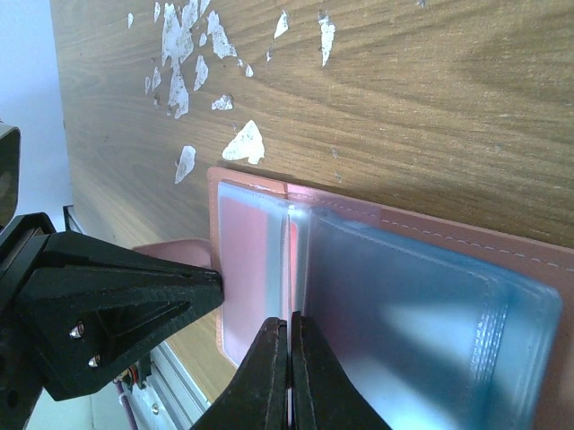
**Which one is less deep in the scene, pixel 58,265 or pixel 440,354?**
Pixel 440,354

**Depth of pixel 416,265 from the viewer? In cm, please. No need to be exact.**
~9 cm

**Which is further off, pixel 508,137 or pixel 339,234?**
Pixel 339,234

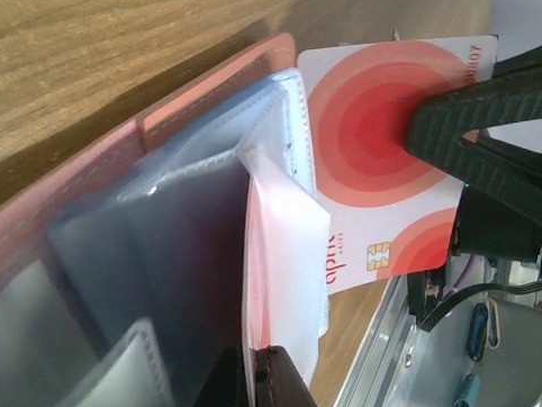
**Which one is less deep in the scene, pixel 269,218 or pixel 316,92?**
Pixel 269,218

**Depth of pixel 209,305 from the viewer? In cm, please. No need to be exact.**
~10 cm

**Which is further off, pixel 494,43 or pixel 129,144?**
Pixel 494,43

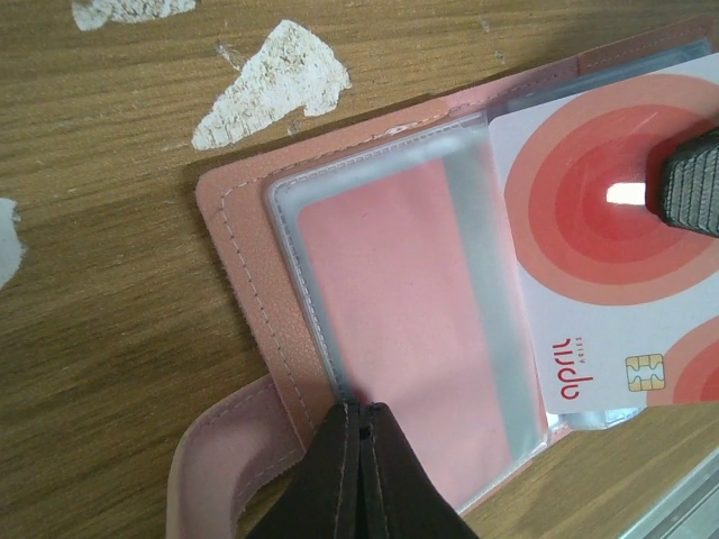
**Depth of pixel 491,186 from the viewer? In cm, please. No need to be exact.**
~10 cm

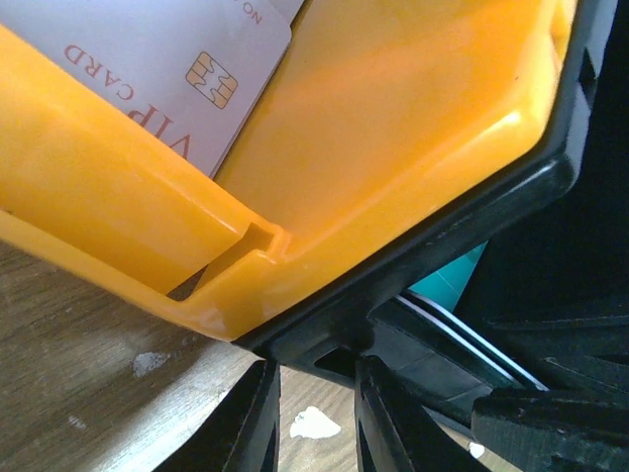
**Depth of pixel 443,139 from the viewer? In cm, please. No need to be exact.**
~5 cm

